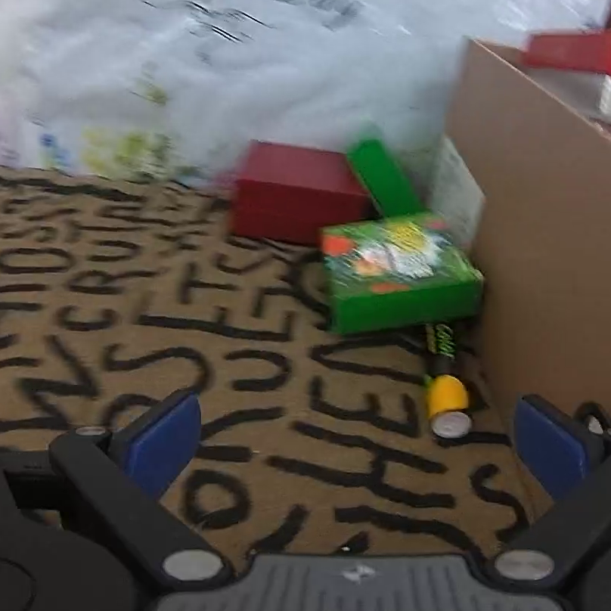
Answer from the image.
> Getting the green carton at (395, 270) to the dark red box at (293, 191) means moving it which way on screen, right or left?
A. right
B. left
B.
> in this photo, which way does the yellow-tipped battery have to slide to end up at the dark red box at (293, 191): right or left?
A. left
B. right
A.
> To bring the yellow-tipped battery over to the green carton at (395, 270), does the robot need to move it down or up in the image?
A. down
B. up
B.
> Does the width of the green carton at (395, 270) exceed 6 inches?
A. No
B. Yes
A.
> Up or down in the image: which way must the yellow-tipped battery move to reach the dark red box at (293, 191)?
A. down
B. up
B.
